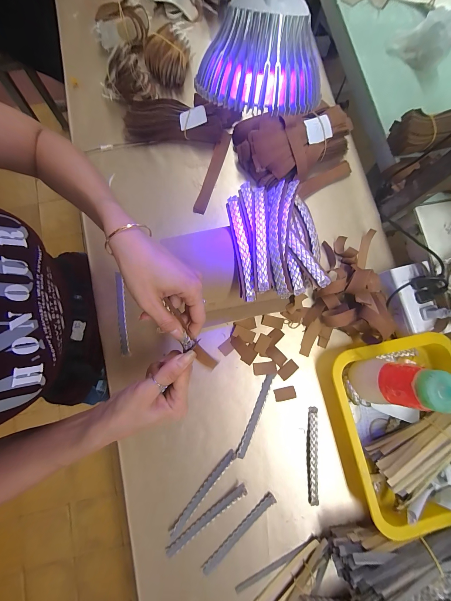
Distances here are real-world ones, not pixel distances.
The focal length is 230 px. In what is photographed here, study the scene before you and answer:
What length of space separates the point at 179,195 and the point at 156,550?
1.822 ft

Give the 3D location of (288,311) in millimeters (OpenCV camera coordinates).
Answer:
(105, 17, 390)

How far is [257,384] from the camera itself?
1.245 feet

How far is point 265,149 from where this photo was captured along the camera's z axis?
38.4 cm

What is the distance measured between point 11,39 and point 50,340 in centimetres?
98.5

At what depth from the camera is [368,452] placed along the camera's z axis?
1.123ft

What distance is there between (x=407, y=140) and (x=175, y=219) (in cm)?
40.3

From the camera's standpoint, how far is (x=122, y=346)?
0.39 metres

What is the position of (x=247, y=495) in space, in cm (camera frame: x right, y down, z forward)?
(3.4, 29.5, 35.4)

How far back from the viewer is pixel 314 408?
377 mm

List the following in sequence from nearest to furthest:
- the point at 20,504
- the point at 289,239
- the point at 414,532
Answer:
the point at 289,239, the point at 414,532, the point at 20,504

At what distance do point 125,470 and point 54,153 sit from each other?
0.44 metres

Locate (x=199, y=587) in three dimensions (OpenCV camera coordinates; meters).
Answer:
(-0.036, 0.401, 0.328)

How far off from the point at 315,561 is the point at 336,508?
0.236 feet

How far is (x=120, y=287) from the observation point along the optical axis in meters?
0.40

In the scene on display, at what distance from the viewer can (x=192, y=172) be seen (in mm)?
433

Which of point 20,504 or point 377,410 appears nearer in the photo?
point 377,410

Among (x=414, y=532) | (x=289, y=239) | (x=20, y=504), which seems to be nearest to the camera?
(x=289, y=239)

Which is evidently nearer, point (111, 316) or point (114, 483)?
point (111, 316)

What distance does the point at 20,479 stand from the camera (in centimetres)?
26.9

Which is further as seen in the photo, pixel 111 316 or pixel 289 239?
pixel 111 316

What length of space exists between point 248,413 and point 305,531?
0.608ft

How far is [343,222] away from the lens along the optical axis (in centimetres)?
42.0
